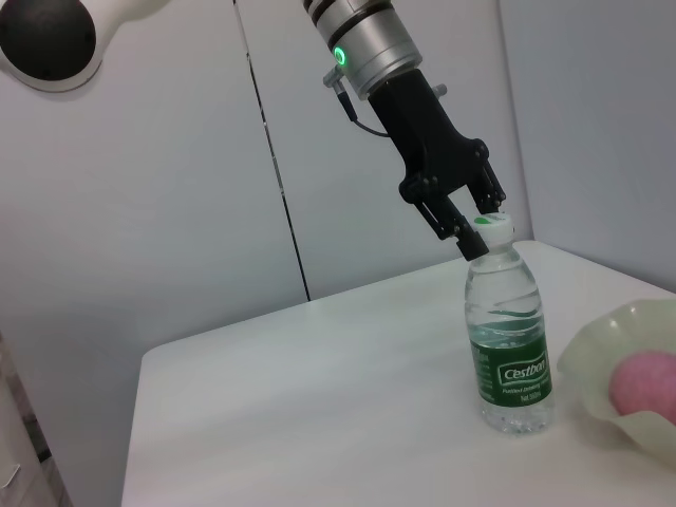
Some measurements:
Suppose the pink fruit @ <644, 379> stays put and the bottle @ <503, 303> is blown away from it. Would the bottle @ <503, 303> drift to the right in the photo?
No
For someone opposite the camera, to bring the bottle @ <503, 303> closer to the pink fruit @ <644, 379>, should I say move it to your right or left?
Left
